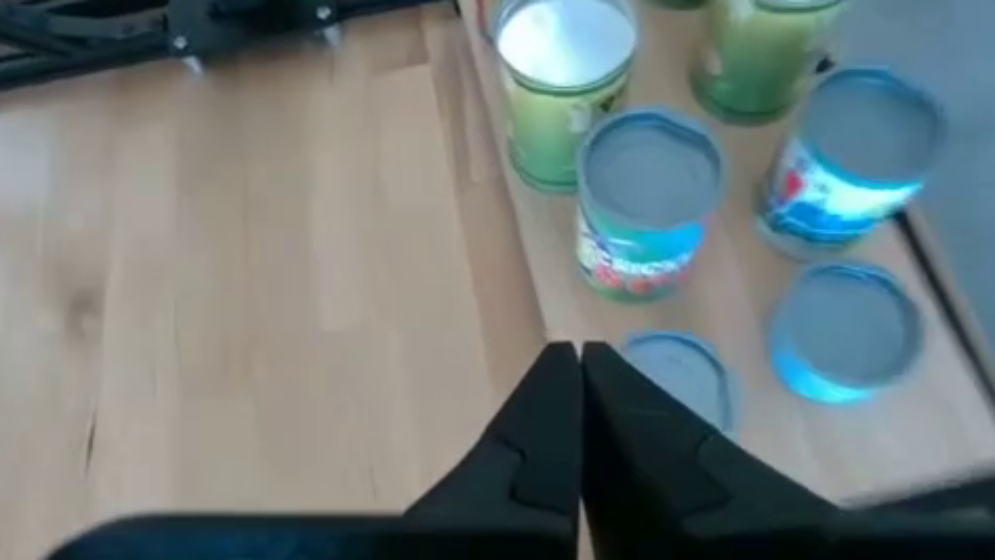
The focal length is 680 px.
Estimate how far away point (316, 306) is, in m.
0.425
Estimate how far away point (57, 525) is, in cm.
38.3
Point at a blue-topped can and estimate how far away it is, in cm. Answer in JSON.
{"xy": [846, 331], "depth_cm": 31.1}
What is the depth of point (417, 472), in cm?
37.8
